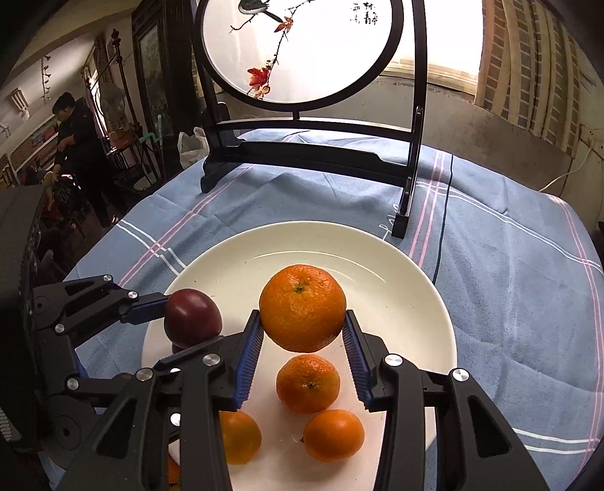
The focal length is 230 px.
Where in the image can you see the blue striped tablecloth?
[510, 283]

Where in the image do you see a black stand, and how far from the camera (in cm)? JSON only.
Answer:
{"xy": [302, 162], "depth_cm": 33.9}

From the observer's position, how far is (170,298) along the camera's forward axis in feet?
0.435

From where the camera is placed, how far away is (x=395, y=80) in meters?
0.656

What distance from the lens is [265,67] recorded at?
0.796 feet

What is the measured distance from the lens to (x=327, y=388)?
130 millimetres

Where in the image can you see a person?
(76, 143)

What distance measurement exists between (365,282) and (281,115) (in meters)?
1.111

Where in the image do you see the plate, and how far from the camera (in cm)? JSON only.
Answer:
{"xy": [396, 287], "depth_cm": 19.4}

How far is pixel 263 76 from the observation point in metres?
0.255

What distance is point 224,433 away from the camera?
4.21 inches

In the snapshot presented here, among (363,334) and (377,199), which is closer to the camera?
(363,334)

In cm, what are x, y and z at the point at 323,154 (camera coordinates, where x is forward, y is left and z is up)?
(31.7, -3.0, 15.1)

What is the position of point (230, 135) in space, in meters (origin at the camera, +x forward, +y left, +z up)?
(0.397, 0.143, 0.239)

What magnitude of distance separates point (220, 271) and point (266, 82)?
0.268m

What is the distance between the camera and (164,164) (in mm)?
1380

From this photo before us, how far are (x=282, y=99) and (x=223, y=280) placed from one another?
0.847ft

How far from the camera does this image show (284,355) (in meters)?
0.179

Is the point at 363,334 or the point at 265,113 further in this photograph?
the point at 265,113

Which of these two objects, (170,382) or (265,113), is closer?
(170,382)

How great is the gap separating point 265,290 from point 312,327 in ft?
0.098
